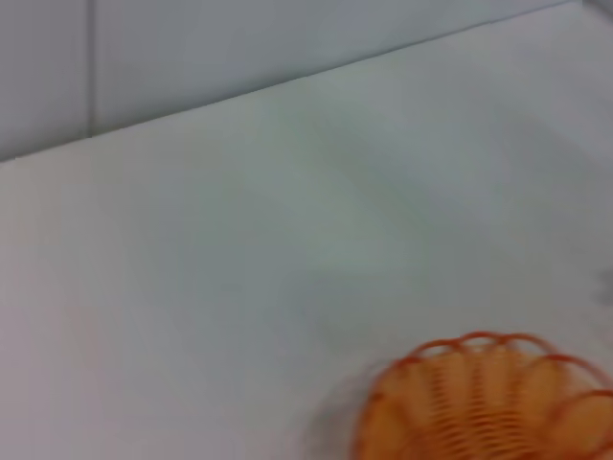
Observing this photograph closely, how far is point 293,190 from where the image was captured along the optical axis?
1.295 feet

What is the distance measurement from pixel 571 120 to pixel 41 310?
1.624ft

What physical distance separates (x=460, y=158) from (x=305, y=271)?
192 mm

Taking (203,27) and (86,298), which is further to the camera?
(203,27)

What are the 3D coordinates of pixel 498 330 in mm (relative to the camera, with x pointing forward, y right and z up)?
(371, 125, -62)

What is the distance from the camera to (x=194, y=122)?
0.413 m

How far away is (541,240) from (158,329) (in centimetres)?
28.9

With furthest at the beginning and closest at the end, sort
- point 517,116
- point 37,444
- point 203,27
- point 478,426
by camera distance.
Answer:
point 517,116, point 203,27, point 478,426, point 37,444

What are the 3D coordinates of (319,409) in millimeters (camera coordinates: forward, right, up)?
(304, 10, -92)

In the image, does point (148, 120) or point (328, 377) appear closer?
point (328, 377)

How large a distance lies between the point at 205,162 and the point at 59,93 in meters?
0.100

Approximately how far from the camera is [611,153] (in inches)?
21.51

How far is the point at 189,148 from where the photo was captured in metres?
0.395

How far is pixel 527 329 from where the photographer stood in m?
0.379

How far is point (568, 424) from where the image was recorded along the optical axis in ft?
1.131

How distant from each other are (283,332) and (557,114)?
390 mm

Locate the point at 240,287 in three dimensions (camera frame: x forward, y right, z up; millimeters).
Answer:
(335, -34, -31)

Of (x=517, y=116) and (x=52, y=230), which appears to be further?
(x=517, y=116)

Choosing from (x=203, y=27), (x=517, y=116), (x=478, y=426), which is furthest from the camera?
(x=517, y=116)

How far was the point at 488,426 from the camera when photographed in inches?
12.91

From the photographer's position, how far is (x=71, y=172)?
1.172 ft

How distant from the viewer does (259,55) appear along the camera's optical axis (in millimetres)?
458

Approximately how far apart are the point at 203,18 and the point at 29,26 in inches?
4.51
